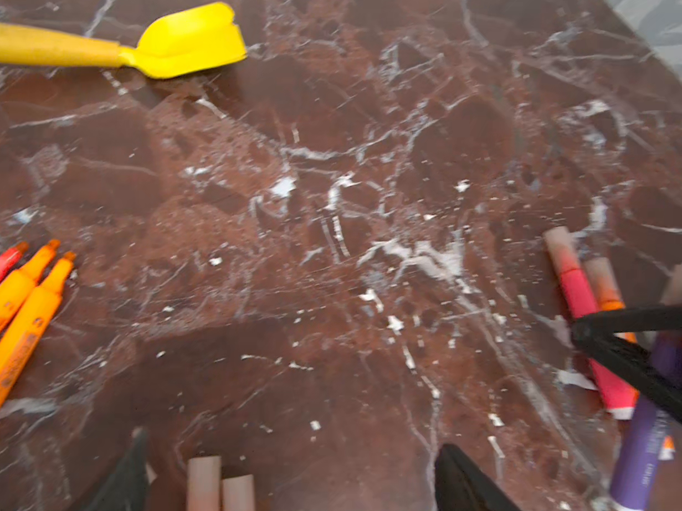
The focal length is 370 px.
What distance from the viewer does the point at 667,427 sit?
0.219 m

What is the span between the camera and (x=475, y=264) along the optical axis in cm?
30.6

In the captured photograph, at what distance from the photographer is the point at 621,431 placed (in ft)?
0.913

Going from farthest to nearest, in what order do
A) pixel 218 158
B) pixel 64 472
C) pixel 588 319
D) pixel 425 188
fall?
pixel 425 188
pixel 218 158
pixel 588 319
pixel 64 472

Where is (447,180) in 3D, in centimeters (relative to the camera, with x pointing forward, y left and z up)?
(33.9, -9.0, 6.1)

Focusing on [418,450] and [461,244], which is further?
[461,244]

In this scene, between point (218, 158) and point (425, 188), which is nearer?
point (218, 158)

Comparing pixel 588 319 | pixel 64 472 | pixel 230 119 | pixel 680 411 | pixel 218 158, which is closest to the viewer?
pixel 64 472

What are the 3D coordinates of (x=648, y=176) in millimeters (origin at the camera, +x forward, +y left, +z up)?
(424, -306, 75)

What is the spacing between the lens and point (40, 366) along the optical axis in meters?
0.185

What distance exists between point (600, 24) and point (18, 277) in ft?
2.338

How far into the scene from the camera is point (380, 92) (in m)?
0.366

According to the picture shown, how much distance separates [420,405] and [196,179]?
0.689ft

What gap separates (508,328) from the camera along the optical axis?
0.946 ft

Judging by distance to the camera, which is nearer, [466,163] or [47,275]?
[47,275]

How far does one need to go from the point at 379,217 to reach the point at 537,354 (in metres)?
0.143

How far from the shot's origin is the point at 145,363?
7.95 inches

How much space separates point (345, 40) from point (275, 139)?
0.510 ft

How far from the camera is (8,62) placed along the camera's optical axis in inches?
9.47

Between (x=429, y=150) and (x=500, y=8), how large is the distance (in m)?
0.284

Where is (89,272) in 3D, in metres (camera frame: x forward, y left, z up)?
(0.213, 0.157, -0.010)

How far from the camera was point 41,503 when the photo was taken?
0.531 feet

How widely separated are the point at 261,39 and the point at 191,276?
0.788ft
